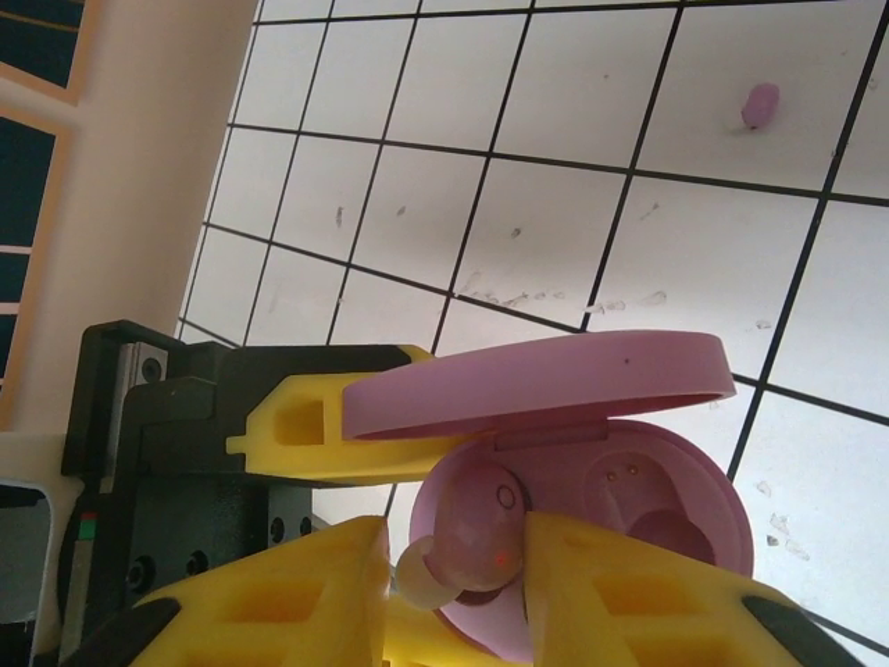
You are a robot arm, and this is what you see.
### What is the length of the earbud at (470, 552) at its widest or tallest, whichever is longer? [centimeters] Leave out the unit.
2.7

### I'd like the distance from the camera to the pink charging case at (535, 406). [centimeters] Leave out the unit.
7.2

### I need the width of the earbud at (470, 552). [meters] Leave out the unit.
0.017

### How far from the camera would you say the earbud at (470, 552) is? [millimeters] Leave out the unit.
91

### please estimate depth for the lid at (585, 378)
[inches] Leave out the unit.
2.8

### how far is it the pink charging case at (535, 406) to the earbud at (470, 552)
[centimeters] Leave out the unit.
3.4

